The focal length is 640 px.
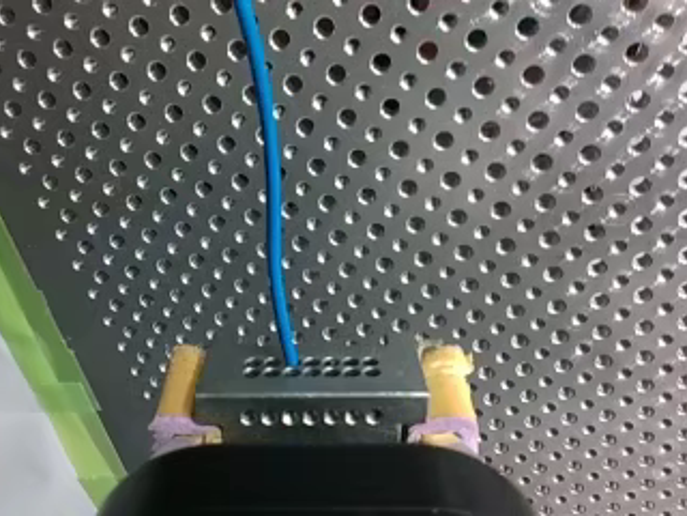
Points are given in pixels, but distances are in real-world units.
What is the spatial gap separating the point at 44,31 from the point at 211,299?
15.6 centimetres

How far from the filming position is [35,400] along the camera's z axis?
426mm

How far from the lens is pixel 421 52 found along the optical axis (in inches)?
10.98

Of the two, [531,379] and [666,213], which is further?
[531,379]

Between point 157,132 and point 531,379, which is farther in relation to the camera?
point 531,379

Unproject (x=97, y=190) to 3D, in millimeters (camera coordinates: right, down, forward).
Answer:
(-127, -35, 330)

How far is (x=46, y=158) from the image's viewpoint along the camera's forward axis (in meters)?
0.324

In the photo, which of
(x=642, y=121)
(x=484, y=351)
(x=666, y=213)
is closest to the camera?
(x=642, y=121)

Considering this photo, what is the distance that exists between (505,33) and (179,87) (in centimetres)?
14.5

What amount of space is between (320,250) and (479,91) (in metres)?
0.109

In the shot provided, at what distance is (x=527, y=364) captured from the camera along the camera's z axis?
1.188ft

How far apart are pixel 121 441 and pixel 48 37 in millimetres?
268

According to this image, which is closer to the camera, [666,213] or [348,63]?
[348,63]

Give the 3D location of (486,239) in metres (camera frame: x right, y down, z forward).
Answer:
(0.070, -0.009, 0.320)

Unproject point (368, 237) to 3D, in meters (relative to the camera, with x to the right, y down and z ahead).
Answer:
(0.012, -0.010, 0.327)

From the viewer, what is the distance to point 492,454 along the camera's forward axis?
1.303 ft

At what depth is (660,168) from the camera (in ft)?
0.964

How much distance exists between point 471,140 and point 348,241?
0.078 meters

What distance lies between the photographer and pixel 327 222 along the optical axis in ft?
1.067

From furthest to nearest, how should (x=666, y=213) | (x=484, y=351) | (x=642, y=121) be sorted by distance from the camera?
(x=484, y=351) > (x=666, y=213) > (x=642, y=121)

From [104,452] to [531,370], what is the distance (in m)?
0.292

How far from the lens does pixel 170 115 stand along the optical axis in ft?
1.007

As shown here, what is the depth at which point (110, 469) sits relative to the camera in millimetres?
452
